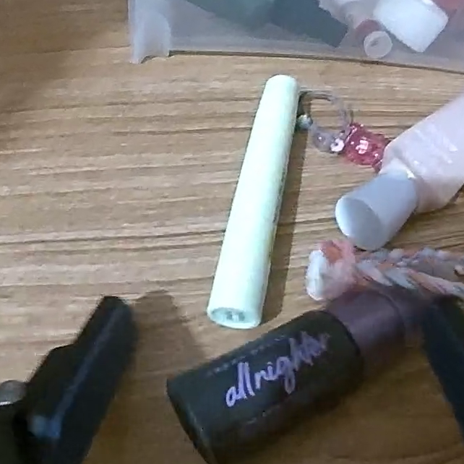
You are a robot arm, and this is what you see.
### Is this statement false or true: the beaded charm is not to the left of the dark spray bottle at x=272, y=388?
True.

### To push the beaded charm off the nearer of the photo's left and right edges, which side of it do I poke, left or right?
Left.

### Would the beaded charm need a longer hook than the dark spray bottle at x=272, y=388 to pull it in to the camera?
Yes.

### After turning the picture upside down, would the dark spray bottle at x=272, y=388 end up nearer the top edge than the beaded charm?
Yes.

### Which of the beaded charm or the dark spray bottle at x=272, y=388 has the larger y coordinate if y increases upward in the image?
The beaded charm.

